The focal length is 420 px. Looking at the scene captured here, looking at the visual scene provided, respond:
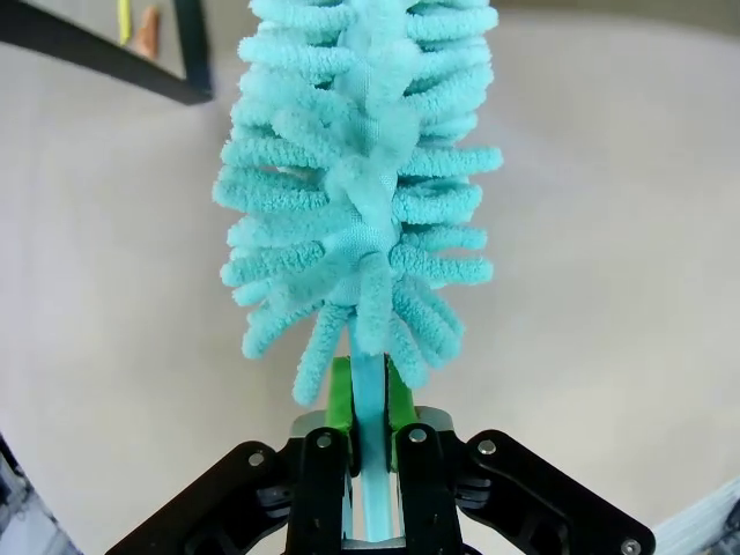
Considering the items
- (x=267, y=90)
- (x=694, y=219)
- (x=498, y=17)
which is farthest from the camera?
(x=694, y=219)

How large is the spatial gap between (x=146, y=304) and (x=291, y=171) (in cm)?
13.0

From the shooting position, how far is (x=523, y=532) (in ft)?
0.286

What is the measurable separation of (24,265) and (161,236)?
0.092 metres

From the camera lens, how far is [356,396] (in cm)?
12.1

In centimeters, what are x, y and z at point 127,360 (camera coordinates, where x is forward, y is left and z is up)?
(19.3, 12.8, -4.0)

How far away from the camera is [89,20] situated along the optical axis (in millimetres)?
141

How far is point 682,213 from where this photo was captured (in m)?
0.198

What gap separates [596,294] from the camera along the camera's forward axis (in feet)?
0.676

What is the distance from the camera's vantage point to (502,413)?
0.724 ft

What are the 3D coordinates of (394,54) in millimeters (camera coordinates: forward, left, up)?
(86, -5, 52)

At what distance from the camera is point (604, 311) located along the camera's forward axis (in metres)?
0.210

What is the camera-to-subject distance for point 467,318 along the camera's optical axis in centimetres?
20.2

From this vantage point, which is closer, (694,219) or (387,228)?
(387,228)

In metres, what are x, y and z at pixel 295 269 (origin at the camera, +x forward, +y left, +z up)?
(0.103, 0.019, 0.003)

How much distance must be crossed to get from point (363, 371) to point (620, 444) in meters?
0.230

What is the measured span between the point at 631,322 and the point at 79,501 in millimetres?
387

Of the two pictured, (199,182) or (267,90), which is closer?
(267,90)

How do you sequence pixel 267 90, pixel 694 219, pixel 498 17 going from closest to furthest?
pixel 267 90
pixel 498 17
pixel 694 219

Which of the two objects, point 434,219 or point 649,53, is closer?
point 434,219

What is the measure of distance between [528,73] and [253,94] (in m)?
0.141

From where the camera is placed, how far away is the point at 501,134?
7.04 inches

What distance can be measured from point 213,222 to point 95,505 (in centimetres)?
22.6
